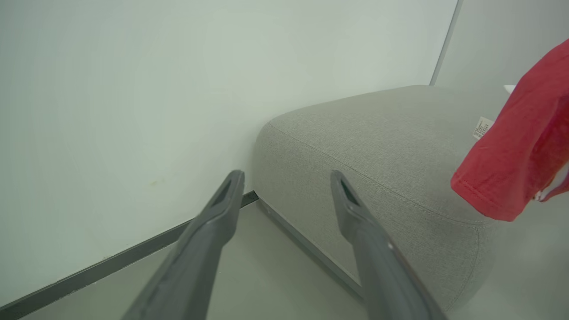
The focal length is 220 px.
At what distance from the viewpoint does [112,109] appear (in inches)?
15.38

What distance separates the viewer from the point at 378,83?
101.5 cm

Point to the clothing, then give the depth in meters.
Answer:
(519,147), 0.215 meters

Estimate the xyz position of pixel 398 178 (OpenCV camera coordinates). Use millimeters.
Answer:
(196, 16, 369)

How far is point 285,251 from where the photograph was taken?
608 millimetres

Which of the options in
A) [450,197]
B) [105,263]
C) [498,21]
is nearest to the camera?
[450,197]

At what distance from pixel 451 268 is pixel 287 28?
623 mm

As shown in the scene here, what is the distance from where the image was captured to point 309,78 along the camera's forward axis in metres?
0.691

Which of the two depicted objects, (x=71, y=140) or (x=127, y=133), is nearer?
(x=71, y=140)

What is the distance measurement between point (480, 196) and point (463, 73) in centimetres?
130.2

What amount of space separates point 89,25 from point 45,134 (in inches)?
7.65

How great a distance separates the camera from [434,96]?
0.789m

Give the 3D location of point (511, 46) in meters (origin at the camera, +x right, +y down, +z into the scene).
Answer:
(1.081, -0.590, 0.957)

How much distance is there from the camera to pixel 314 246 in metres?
0.517

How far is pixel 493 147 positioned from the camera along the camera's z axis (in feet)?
0.772

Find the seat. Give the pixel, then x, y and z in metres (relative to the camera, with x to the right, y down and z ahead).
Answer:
(377, 147), at (0.186, -0.044, 0.431)

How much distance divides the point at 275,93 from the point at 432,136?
0.418 m

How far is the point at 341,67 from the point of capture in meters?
0.767

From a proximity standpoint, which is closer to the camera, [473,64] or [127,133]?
[127,133]
